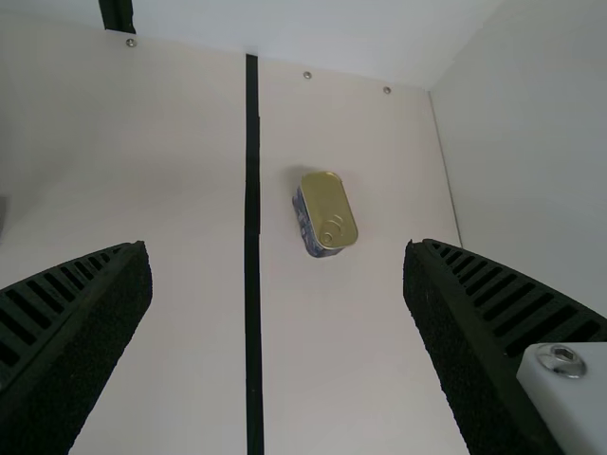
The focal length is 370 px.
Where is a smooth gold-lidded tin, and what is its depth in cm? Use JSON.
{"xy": [327, 223], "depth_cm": 44.6}
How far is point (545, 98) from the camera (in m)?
0.44
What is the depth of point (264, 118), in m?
0.53
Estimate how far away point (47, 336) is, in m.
0.07
